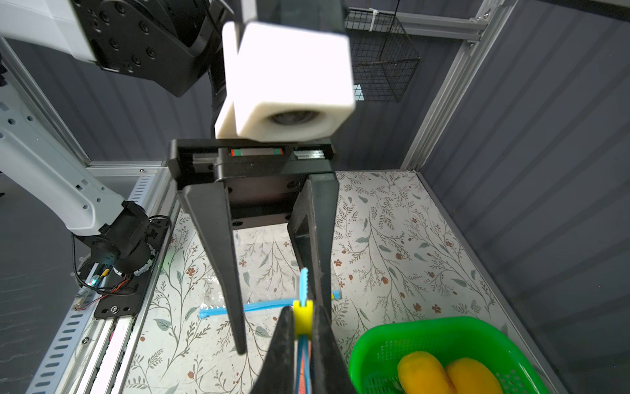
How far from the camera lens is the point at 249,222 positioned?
14.8cm

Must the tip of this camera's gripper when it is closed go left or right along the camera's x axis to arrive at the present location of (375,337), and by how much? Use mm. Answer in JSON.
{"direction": "right", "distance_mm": 102}

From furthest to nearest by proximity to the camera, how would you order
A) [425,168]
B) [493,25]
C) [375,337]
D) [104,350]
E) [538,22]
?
[425,168] → [493,25] → [538,22] → [104,350] → [375,337]

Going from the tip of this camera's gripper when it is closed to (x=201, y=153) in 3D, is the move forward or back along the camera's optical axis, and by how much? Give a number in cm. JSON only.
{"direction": "forward", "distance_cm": 2.9}

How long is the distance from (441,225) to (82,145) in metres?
0.99

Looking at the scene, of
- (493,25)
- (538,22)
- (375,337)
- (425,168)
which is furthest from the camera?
(425,168)

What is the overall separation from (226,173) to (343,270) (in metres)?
0.43

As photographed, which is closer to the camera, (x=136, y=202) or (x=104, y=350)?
(x=104, y=350)

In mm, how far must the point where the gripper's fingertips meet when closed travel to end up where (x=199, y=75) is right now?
156

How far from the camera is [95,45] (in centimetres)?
13.7

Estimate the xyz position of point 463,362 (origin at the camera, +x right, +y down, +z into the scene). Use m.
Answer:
(0.241, 0.239, 0.334)

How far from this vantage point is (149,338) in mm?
379

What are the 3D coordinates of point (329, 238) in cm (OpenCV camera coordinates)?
(1.4, 2.4, 12.9)

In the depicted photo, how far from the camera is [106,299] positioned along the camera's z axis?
0.40 m

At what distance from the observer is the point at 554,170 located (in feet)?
1.31

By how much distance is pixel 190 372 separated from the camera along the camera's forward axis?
353 mm

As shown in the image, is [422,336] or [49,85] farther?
[49,85]

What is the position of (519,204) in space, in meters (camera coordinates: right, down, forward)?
(0.447, 0.020, 0.460)

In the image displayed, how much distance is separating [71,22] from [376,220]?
584mm

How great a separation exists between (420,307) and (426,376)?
0.491ft

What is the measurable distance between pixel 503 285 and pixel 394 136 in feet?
1.48

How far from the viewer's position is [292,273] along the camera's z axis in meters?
0.47

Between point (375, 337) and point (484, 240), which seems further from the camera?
point (484, 240)

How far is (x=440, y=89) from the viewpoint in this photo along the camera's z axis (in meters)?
0.61

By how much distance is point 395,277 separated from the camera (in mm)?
486

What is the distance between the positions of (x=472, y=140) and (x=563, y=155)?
0.19m

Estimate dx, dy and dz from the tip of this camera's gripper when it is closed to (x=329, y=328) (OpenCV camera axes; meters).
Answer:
(0.008, -0.006, -0.017)
